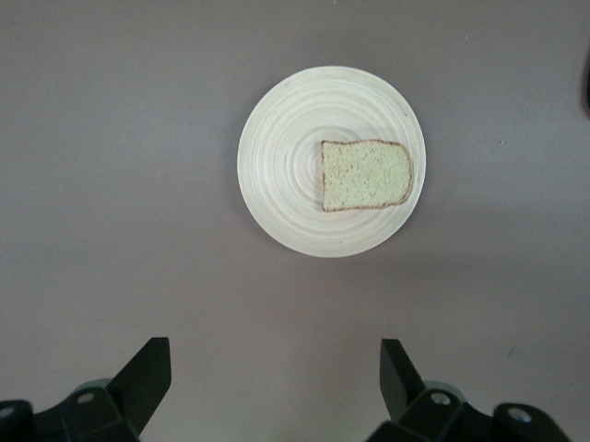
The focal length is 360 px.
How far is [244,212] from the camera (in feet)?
2.073

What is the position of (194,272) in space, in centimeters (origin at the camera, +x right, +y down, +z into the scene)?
(-18.7, 8.6, 64.9)

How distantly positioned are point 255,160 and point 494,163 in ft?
1.322

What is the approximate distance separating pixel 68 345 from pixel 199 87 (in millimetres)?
544

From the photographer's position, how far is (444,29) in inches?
22.50

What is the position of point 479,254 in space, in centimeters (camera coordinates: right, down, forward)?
(32.1, 5.2, 62.8)

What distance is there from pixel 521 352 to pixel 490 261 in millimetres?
187

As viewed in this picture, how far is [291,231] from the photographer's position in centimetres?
60.5

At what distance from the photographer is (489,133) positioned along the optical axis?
23.43 inches

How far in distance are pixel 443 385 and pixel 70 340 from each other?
2.313ft

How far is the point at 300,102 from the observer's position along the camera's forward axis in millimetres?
570

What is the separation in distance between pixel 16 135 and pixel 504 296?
2.982 ft

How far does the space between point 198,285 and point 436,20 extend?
604mm

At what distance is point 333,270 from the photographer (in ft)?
2.112

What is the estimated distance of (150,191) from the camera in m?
0.627

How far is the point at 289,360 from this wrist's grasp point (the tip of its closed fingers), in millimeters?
541

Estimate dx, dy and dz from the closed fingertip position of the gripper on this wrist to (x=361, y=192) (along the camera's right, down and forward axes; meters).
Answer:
(0.114, -0.114, 0.416)

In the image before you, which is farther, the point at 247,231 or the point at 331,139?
the point at 247,231

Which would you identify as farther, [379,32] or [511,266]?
[511,266]

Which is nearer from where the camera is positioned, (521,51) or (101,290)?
(521,51)

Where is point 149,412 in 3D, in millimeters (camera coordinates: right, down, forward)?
(-56, 70, 133)

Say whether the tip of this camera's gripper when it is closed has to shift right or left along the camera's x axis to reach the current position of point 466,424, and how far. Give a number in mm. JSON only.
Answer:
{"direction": "right", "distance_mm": 58}

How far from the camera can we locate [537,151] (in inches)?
23.48

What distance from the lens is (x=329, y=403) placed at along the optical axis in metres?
0.682

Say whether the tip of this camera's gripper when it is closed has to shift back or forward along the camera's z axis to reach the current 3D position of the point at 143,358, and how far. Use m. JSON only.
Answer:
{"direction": "back", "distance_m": 0.030}
